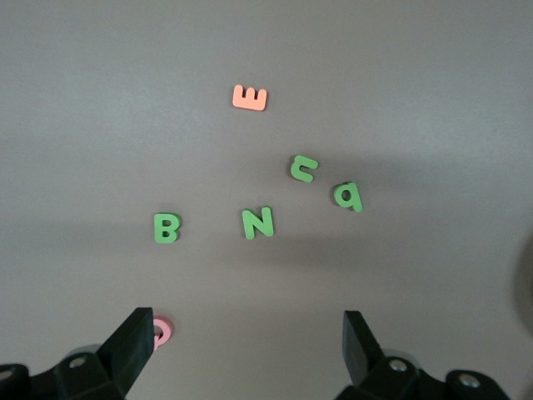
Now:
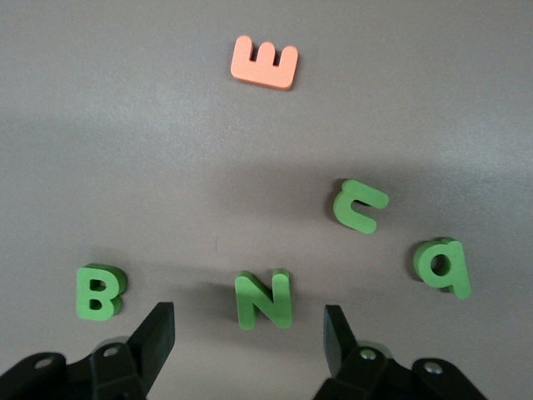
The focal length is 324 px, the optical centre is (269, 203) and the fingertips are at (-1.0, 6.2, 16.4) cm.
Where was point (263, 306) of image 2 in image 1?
[258, 225]
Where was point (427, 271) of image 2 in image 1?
[340, 199]
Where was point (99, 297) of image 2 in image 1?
[167, 229]
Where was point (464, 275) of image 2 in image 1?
[358, 199]
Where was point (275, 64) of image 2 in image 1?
[255, 98]
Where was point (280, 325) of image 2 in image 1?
[267, 235]
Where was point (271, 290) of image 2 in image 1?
[261, 216]
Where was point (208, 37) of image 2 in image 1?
[219, 85]
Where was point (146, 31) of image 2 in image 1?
[184, 83]
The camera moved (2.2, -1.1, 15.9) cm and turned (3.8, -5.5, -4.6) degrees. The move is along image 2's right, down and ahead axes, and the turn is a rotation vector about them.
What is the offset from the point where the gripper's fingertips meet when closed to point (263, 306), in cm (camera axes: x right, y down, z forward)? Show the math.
Same point in image 1: (258, 225)
Lens distortion: small
With the camera's turn undone = (258, 225) rotated by (-3.8, 5.5, 4.6) degrees = (287, 247)
Shift in y = 247 - 306 = -59 px
Pixels from centre = 247 - 203 = 44 px
Depth = (focal length · move down - pixels from centre · move ahead) / shift = (324 · (-1.1) - 44 · 15.9) / (-59) = (-356.4 - 699.6) / (-59) = -1056 / (-59) = 17.9 cm
Right of the camera = (x - centre x) · depth / focal length = (263 - 269) · 17.9 / 324 = -0.3 cm
Down from the camera = (y - centre y) · depth / focal length = (306 - 203) · 17.9 / 324 = 5.7 cm
From the fingertips = (right, down, depth) - fingertips = (-0.3, 5.7, 17.9) - (-1.0, 6.2, 16.4) = (0.7, -0.5, 1.5) cm
Would the fingertips close on that exact spot? no
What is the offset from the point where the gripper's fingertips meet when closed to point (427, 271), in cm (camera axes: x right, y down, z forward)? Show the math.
Same point in image 1: (340, 199)
Lens distortion: small
With the camera's turn undone = (340, 199) rotated by (-3.8, 5.5, 4.6) degrees = (373, 228)
Shift in x = 373 - 427 = -54 px
Pixels from centre = 373 - 269 = 104 px
Depth = (focal length · move right - pixels from centre · move ahead) / shift = (324 · 2.2 - 104 · 15.9) / (-54) = (712.8 - 1653.6) / (-54) = -940.8 / (-54) = 17.4 cm
Right of the camera = (x - centre x) · depth / focal length = (427 - 269) · 17.4 / 324 = 8.5 cm
Down from the camera = (y - centre y) · depth / focal length = (271 - 203) · 17.4 / 324 = 3.7 cm
From the fingertips = (right, down, depth) - fingertips = (8.5, 3.7, 17.4) - (-1.0, 6.2, 16.4) = (9.5, -2.5, 1.0) cm
Would the fingertips close on that exact spot? no
